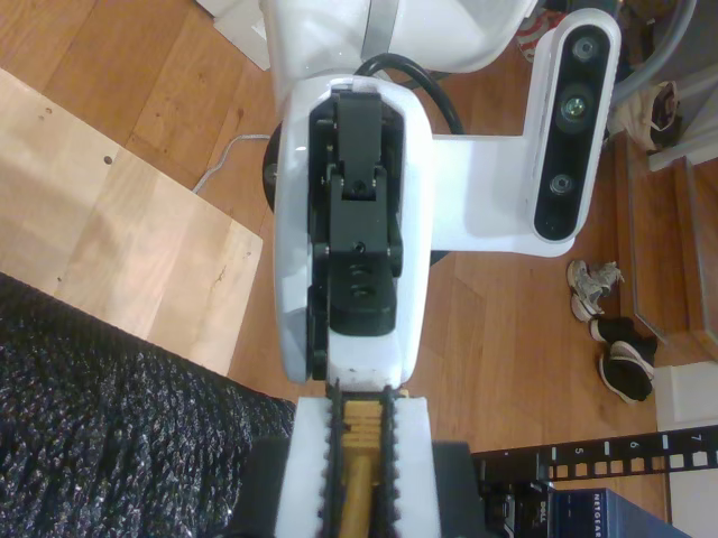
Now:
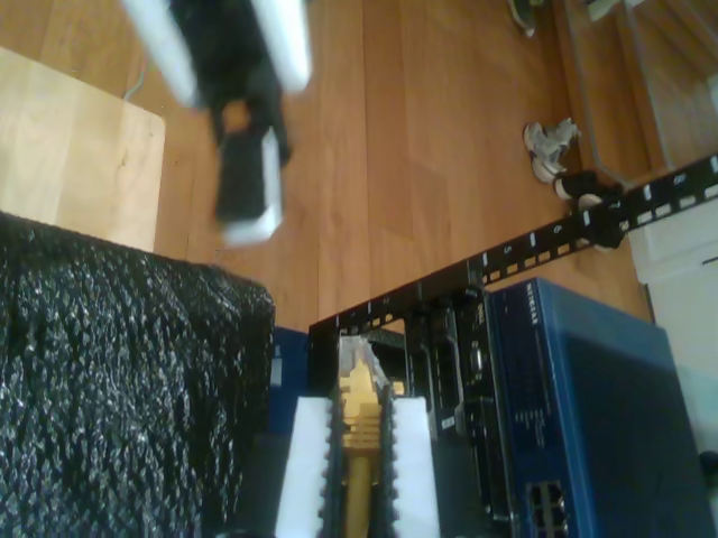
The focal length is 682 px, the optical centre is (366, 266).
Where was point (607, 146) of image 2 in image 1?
[648, 296]
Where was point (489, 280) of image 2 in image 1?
[555, 476]
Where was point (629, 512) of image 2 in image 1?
out of view
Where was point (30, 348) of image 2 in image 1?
[117, 470]
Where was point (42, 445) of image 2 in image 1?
out of view
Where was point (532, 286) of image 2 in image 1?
[600, 497]
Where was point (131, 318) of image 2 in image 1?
[209, 450]
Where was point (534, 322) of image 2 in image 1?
[597, 535]
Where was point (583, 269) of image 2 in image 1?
[606, 417]
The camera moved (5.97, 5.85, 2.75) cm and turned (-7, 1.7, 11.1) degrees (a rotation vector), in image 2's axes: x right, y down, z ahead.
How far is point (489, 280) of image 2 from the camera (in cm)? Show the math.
Match in image 1: (555, 476)
Lens distortion: small
With the camera's turn undone = (555, 476) rotated by (7, -1.7, -11.1) degrees = (557, 350)
Disparity in y = 350 − 280 = 70 px
Pixels from centre = 350 − 266 = 84 px
Depth = (focal length × move down − pixels from centre × move ahead) / disparity = (682 × 5.85 − 84 × 2.75) / 70 = (3989.7 − 231) / 70 = 3758.7 / 70 = 53.7 cm
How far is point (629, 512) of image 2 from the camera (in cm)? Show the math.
Match in image 1: out of view, so can't triangulate
Estimated depth ≈ 48.1 cm
